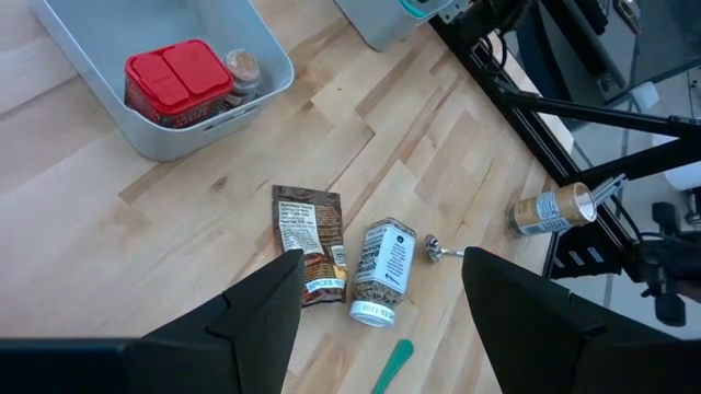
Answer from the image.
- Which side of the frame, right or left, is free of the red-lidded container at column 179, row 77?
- Right.
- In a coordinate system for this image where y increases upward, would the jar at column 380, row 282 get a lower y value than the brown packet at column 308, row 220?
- Yes.
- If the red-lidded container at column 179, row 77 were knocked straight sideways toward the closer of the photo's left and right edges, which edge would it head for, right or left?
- Left.
